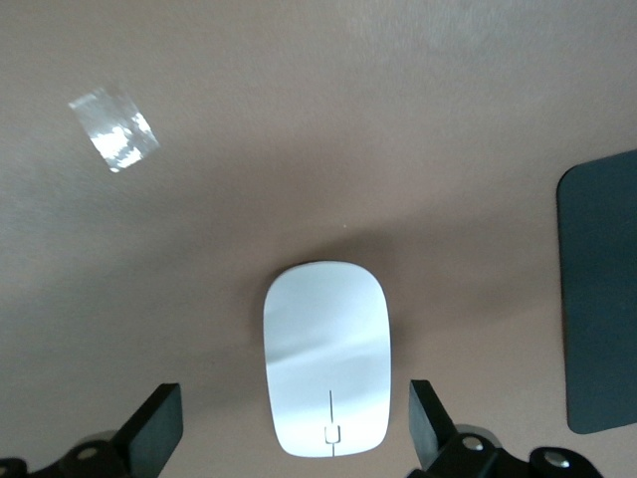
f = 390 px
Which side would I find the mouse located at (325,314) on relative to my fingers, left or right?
right

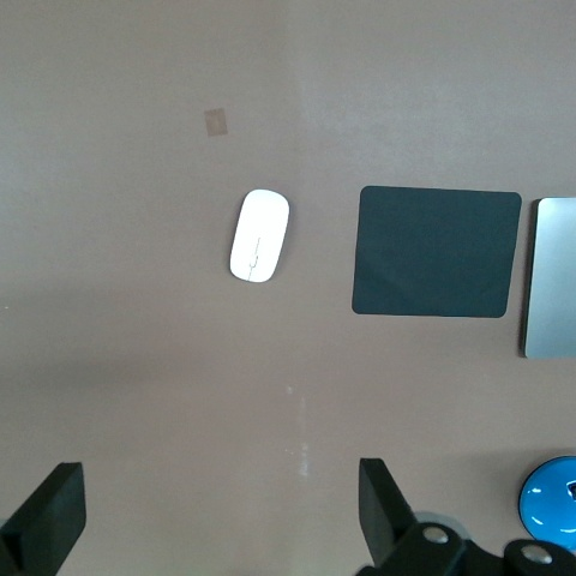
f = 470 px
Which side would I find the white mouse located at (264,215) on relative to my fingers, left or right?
right

